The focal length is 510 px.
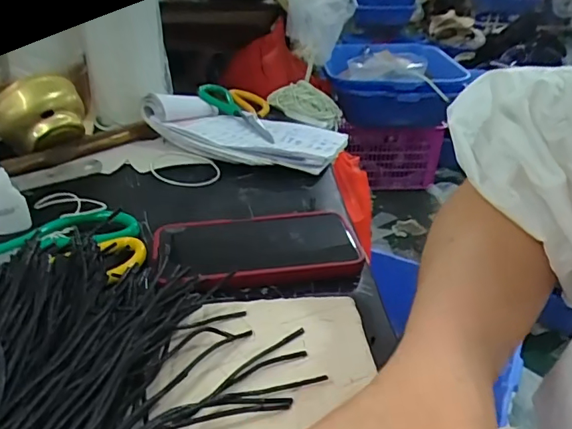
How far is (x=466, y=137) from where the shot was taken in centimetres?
31.1

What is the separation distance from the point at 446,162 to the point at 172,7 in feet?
5.079

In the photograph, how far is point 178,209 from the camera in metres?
0.495

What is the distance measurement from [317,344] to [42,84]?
16.70 inches

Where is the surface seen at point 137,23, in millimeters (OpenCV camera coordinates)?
(-181, -233, 615)

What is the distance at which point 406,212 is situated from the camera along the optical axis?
7.252 ft

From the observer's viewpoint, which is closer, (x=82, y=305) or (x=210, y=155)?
(x=82, y=305)

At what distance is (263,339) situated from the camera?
0.305 metres

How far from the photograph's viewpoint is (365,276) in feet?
1.319

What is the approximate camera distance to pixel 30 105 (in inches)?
21.12

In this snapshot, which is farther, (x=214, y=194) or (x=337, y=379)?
(x=214, y=194)

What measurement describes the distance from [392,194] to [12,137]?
6.530ft

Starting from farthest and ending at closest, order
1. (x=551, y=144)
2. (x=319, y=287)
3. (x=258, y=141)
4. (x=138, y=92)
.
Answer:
(x=138, y=92) > (x=258, y=141) > (x=319, y=287) > (x=551, y=144)

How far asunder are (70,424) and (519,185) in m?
0.252

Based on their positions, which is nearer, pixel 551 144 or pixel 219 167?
pixel 551 144

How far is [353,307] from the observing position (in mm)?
334

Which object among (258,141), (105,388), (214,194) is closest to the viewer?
(105,388)

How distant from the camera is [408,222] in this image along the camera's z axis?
210.8cm

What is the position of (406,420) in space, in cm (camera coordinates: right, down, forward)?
(3.6, 6.1, 15.2)

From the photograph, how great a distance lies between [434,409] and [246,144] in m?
0.470

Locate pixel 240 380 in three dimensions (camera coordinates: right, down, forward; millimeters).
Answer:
(-24, 90, 274)

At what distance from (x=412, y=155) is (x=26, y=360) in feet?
7.618

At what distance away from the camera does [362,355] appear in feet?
0.973
